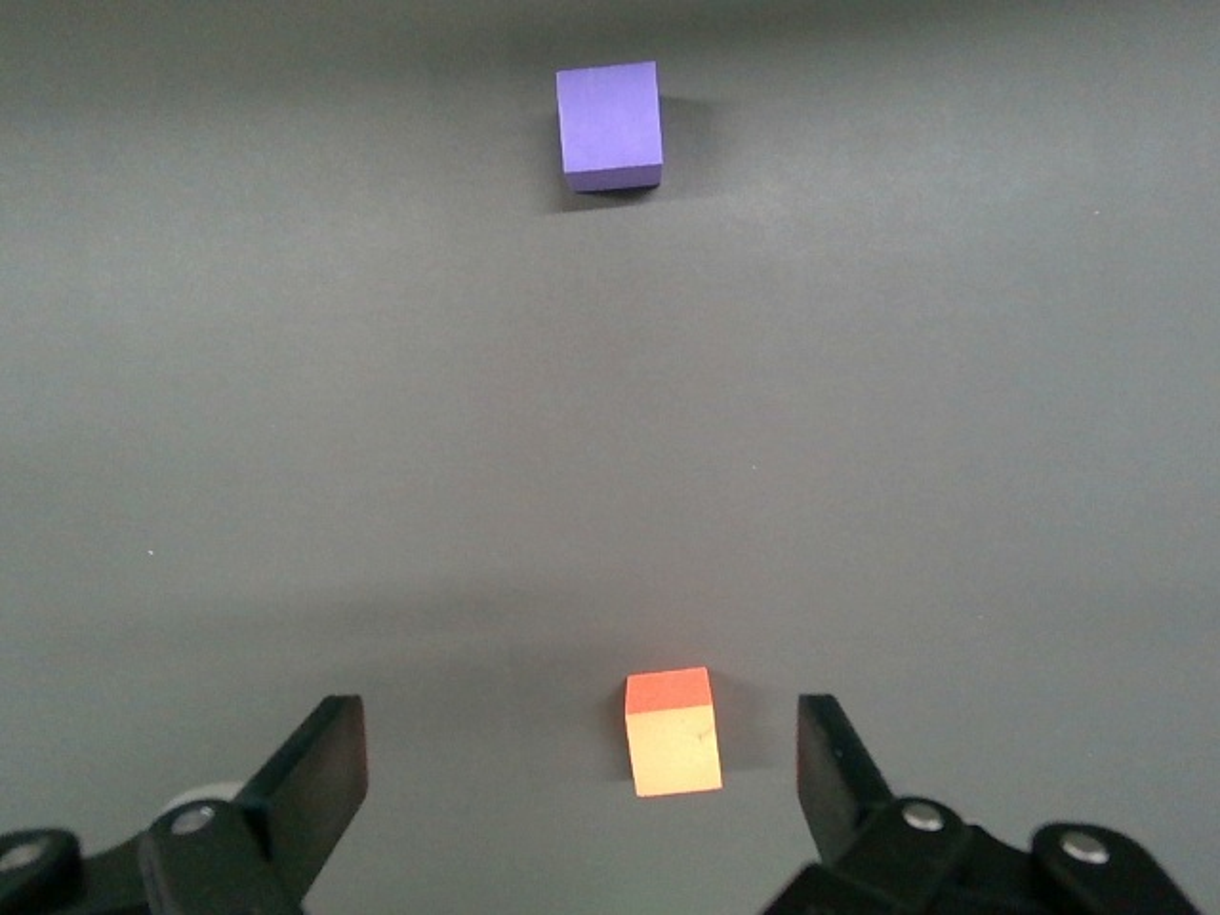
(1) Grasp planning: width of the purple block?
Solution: About 2.4 in across.
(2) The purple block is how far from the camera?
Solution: That's 17.9 in.
